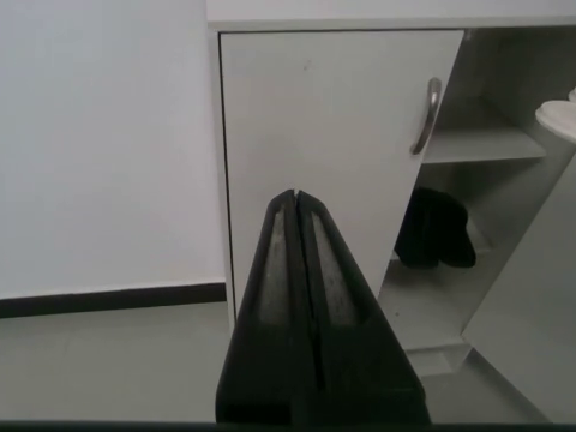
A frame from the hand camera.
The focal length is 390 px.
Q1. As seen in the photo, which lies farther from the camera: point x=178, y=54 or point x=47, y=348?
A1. point x=47, y=348

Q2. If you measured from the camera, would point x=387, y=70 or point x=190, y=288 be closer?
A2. point x=387, y=70

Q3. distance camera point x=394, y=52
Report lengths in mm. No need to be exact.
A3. ~345 millimetres

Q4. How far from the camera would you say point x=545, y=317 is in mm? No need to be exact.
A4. ~583 millimetres

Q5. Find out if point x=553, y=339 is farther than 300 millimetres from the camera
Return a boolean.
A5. true

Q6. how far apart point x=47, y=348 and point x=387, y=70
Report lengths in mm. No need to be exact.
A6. ~854 millimetres

